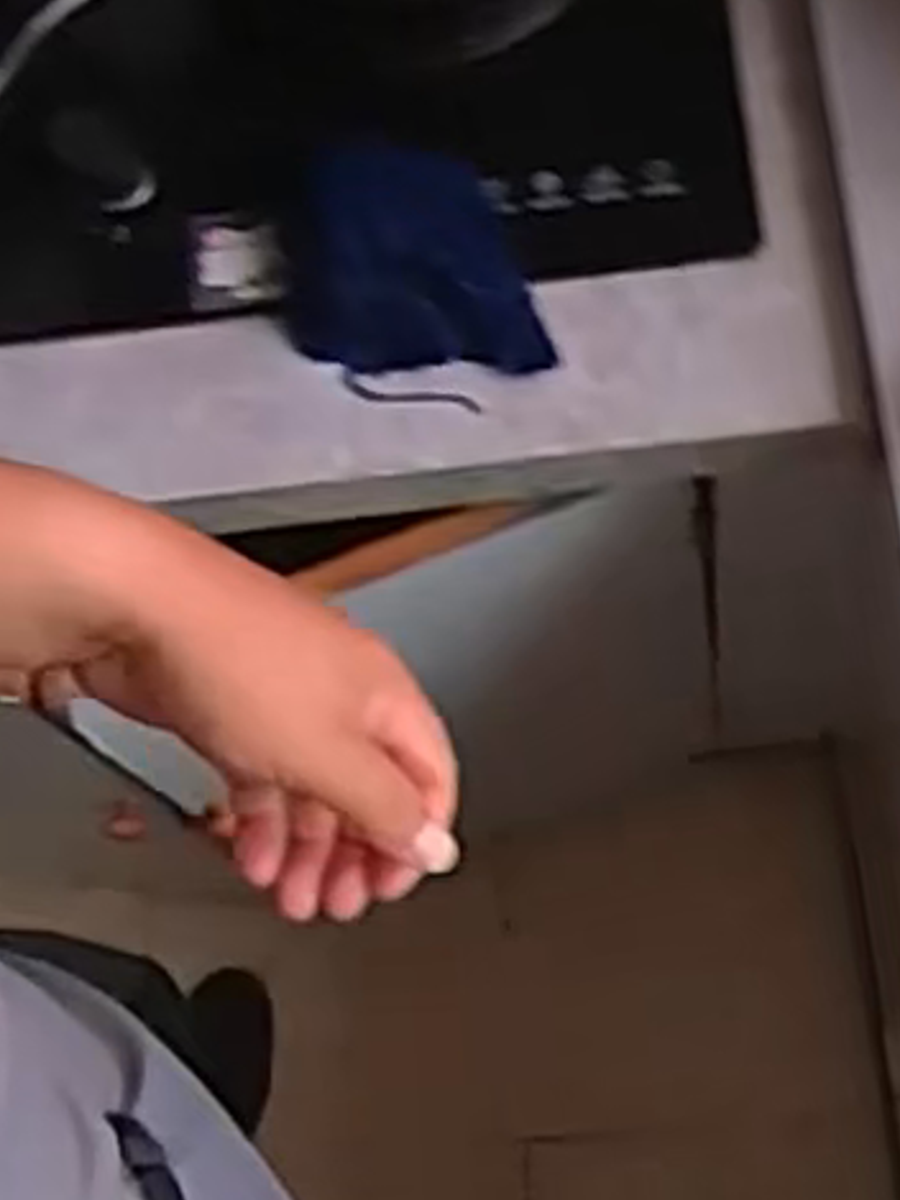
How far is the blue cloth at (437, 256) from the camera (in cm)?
85.6
